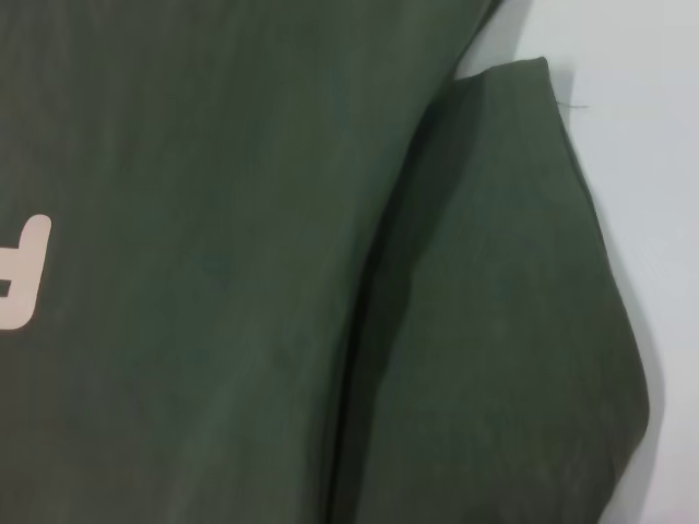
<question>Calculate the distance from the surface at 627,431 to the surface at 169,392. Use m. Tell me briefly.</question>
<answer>As the crow flies, the surface at 627,431 to the surface at 169,392 is 0.154 m.</answer>
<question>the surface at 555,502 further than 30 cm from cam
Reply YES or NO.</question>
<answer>NO</answer>
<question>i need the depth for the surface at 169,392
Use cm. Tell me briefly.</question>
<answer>The distance from the camera to the surface at 169,392 is 23.8 cm.</answer>
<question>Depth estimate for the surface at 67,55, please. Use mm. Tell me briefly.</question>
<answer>In camera coordinates, the surface at 67,55 has a depth of 295 mm.</answer>
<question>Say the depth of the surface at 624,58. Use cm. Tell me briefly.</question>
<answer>The estimated depth of the surface at 624,58 from the camera is 24.5 cm.</answer>
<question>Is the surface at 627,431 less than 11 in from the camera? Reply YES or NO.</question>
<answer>YES</answer>
